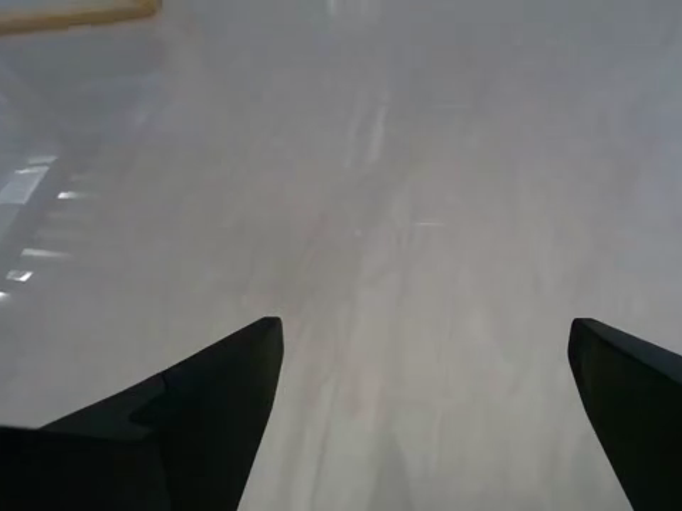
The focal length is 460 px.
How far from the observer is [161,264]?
0.764ft

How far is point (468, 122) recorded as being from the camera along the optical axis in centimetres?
22.7

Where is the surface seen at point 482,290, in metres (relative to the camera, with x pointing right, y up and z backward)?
(0.057, -0.014, -0.181)

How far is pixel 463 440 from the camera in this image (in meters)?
0.155

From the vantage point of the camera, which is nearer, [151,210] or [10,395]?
[10,395]

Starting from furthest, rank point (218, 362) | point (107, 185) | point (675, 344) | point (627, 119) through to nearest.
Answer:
point (107, 185), point (627, 119), point (675, 344), point (218, 362)

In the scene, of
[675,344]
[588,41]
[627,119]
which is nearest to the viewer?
[675,344]

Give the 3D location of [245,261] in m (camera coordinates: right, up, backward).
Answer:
(-0.045, -0.003, -0.220)

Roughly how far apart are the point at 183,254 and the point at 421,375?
0.132 meters

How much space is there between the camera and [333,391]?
0.176m

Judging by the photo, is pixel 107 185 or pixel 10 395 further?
pixel 107 185

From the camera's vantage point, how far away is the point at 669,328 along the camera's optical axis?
0.506ft

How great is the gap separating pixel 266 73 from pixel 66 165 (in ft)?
0.454

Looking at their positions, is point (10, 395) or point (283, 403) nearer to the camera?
point (283, 403)

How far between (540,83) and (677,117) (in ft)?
0.209

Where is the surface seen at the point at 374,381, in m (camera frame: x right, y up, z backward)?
(0.013, -0.048, -0.174)

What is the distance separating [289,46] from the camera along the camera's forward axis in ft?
0.986

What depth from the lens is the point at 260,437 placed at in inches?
3.77

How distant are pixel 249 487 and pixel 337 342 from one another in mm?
61

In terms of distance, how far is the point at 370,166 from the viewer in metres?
0.229

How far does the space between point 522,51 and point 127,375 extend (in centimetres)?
25.4

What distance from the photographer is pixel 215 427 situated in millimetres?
77

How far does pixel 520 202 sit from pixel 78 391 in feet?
0.693
